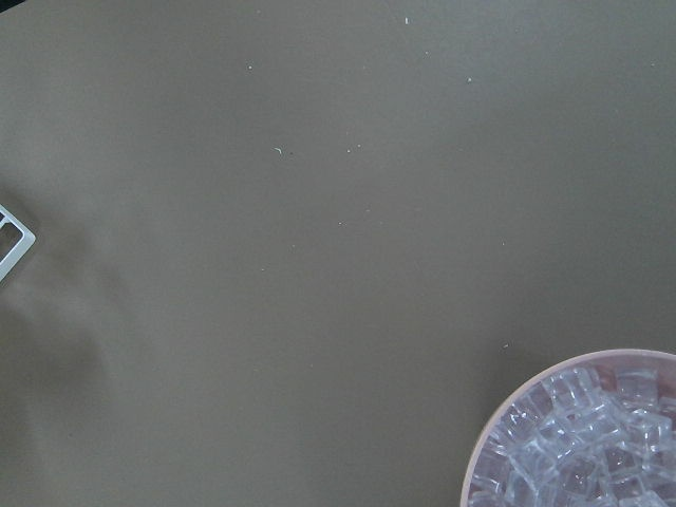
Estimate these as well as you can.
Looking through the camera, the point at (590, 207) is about 39.4cm away.
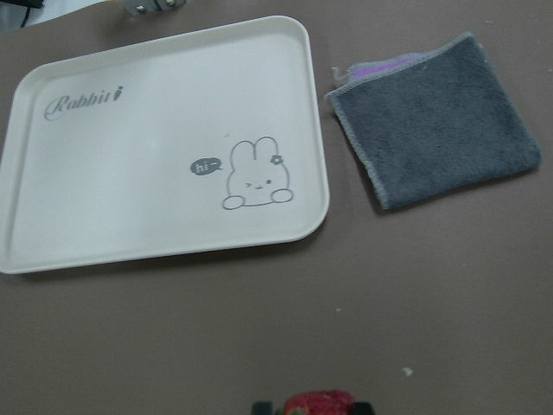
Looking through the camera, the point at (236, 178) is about 33.7cm away.
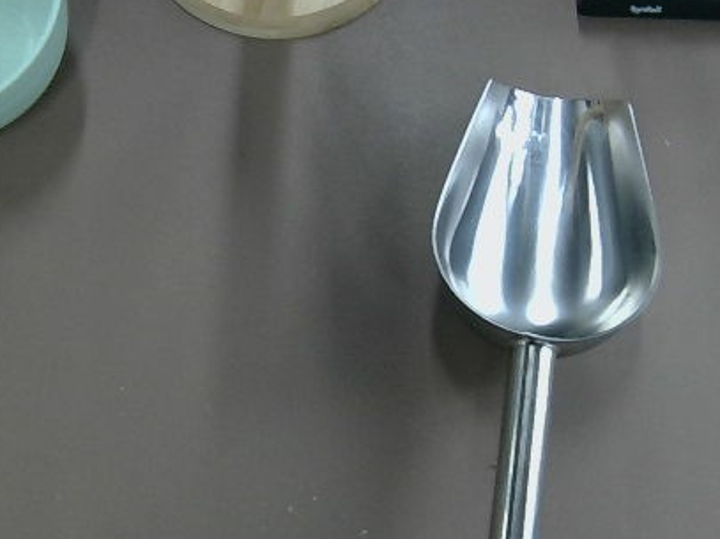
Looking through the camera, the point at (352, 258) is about 38.9cm away.
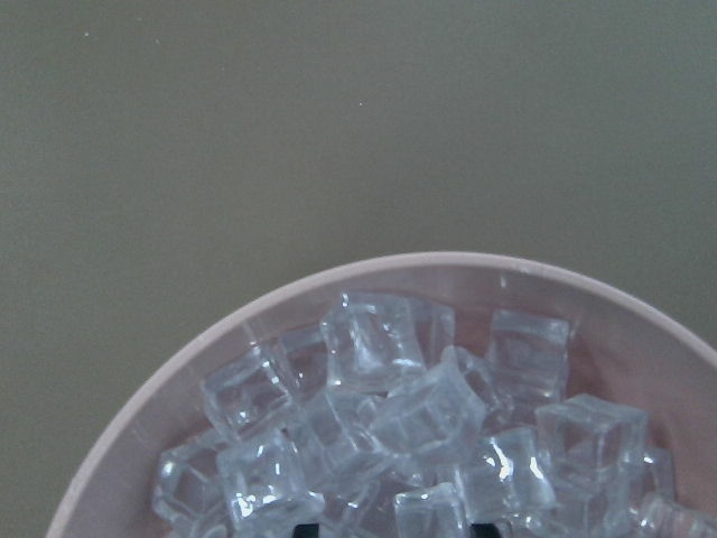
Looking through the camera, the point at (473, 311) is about 15.5cm away.
